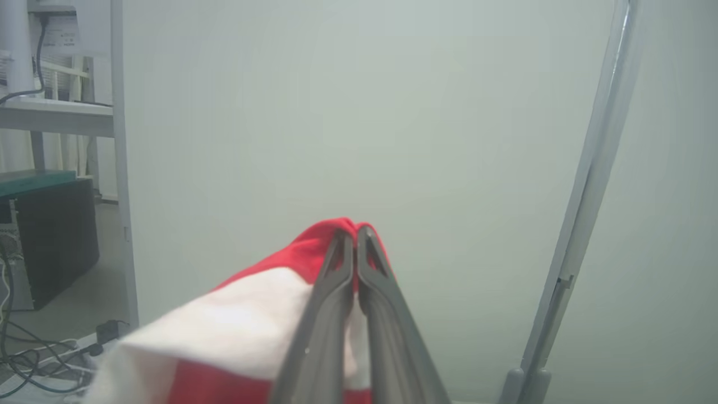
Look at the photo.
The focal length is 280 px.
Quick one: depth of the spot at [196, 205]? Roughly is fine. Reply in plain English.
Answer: The spot at [196, 205] is at a depth of 53 cm.
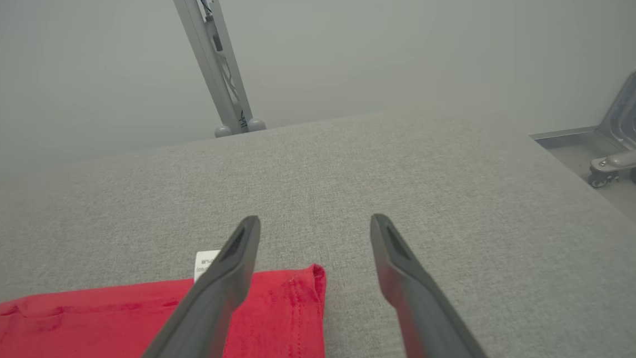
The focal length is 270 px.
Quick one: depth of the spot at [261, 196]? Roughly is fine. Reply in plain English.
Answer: The spot at [261, 196] is at a depth of 24 cm.
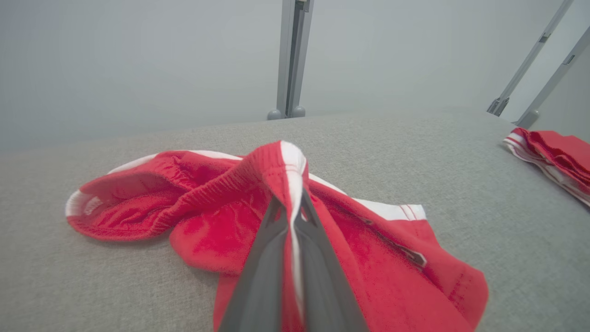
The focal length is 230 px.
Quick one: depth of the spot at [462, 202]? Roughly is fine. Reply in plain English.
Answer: The spot at [462, 202] is at a depth of 22 cm.
